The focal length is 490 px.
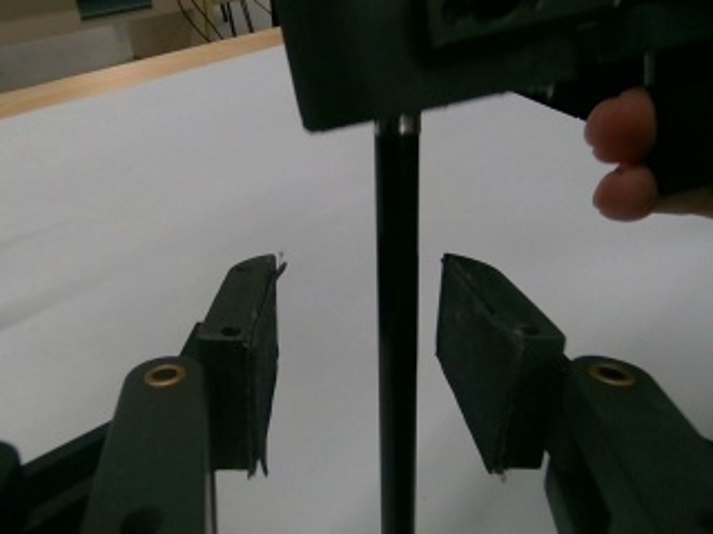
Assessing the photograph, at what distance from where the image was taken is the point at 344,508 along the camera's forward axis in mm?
178

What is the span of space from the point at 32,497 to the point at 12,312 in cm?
21.6

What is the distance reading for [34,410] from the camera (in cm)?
19.3

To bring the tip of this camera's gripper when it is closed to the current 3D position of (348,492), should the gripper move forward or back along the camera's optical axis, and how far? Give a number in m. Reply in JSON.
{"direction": "forward", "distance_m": 0.069}

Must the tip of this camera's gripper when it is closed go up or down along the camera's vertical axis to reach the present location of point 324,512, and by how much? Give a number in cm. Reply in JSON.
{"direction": "down", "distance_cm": 8.3}

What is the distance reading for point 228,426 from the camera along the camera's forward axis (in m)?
0.075

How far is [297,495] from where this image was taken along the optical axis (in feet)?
0.591

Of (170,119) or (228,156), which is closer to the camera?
(228,156)

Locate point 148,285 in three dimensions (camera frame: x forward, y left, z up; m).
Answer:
(0.250, 0.112, -0.010)

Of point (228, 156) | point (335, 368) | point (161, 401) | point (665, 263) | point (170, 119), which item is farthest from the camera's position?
point (170, 119)

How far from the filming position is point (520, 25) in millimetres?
67

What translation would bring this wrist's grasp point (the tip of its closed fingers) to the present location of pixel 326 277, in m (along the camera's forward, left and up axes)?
(0.151, 0.016, 0.002)

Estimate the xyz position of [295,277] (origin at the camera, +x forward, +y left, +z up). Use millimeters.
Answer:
(263, 34, -6)

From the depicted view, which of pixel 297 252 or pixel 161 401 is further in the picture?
pixel 297 252

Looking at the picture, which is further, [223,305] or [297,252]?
[297,252]

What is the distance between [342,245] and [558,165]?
0.182m

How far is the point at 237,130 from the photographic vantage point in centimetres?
37.6

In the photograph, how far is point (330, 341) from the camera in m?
0.233

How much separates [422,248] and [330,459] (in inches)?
5.46

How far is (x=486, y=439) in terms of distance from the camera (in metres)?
0.082

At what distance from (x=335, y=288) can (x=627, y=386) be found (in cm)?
19.8

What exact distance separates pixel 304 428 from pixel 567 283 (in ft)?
0.541

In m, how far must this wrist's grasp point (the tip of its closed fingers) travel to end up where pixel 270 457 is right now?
0.107

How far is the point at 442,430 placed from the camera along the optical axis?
205mm

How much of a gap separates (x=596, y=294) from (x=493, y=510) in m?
0.138

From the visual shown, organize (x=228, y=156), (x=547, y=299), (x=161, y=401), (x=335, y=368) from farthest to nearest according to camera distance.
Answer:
(x=228, y=156), (x=547, y=299), (x=335, y=368), (x=161, y=401)

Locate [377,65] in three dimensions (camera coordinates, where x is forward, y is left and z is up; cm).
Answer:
(6.7, -0.3, 2.8)
